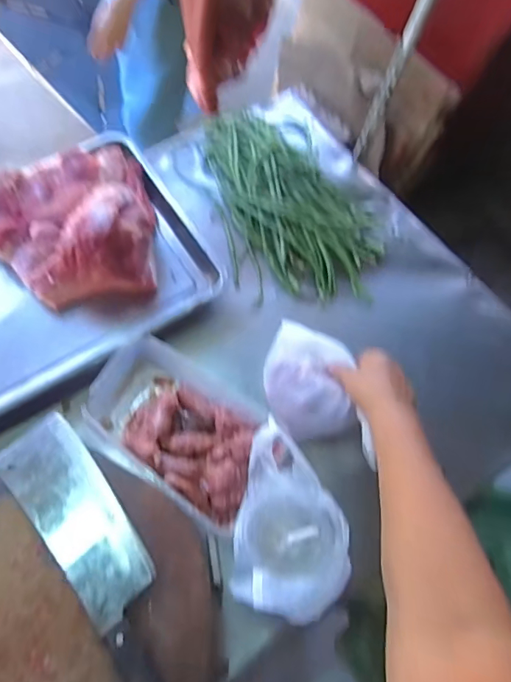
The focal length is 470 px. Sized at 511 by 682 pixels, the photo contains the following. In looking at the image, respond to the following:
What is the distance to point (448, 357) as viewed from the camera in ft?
2.46

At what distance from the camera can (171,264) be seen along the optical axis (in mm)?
763

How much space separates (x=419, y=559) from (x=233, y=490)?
0.26 m

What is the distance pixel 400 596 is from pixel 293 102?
2.850 feet

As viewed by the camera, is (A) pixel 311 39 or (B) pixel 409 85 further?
(A) pixel 311 39

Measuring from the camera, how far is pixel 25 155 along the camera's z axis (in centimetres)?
180.0

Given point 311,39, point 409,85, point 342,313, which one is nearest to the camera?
point 342,313

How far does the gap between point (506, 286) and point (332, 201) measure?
4.206 feet

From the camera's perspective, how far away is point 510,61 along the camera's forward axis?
1.57m

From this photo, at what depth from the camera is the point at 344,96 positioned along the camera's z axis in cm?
151.3

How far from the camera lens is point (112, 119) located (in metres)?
1.62

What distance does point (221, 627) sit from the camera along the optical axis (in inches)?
23.57

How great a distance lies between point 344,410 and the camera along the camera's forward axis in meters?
0.63

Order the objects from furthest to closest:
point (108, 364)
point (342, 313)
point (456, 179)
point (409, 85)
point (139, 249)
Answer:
point (456, 179) > point (409, 85) > point (342, 313) > point (139, 249) > point (108, 364)

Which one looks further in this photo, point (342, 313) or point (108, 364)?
point (342, 313)

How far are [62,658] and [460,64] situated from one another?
5.113 ft

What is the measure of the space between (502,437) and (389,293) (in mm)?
255

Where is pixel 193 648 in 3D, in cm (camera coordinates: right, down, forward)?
(-6.9, 30.8, 50.3)

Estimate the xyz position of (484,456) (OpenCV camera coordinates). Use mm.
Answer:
(314, 157, 730)

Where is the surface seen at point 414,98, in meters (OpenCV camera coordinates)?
(0.451, -0.717, 1.370)

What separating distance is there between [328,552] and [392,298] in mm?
398

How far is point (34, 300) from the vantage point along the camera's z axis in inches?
28.22

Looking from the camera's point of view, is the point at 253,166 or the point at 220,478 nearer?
the point at 220,478
